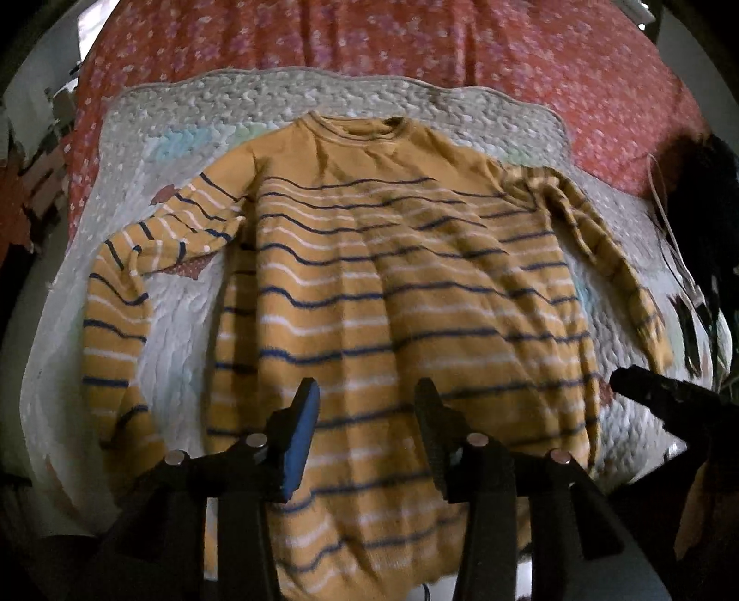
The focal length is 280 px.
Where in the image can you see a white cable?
[669,231]

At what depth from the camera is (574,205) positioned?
0.334 m

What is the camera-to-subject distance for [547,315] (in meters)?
0.211

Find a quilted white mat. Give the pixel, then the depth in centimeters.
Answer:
[184,314], 18.9 centimeters

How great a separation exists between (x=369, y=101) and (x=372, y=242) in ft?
0.910

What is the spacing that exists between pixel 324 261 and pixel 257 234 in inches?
2.32

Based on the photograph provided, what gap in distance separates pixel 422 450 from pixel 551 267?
0.782ft

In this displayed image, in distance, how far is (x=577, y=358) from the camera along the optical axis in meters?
0.218

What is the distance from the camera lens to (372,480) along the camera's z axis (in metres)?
0.137

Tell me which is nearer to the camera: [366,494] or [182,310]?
[366,494]

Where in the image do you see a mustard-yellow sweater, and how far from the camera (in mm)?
(392,287), 200 mm

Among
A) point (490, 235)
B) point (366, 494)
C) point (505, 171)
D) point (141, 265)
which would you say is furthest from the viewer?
point (505, 171)

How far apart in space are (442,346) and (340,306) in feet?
0.235

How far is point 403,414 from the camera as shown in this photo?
15.3 centimetres

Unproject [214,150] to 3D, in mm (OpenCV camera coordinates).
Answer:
(-222, -230, 319)

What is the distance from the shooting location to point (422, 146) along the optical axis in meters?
0.337

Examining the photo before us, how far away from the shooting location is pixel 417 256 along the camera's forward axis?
21.8 cm

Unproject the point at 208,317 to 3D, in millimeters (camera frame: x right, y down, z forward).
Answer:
(-119, 6, 190)

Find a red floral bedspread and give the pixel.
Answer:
(415, 51)

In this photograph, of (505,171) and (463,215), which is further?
(505,171)

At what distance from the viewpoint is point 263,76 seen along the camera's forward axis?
0.291 metres
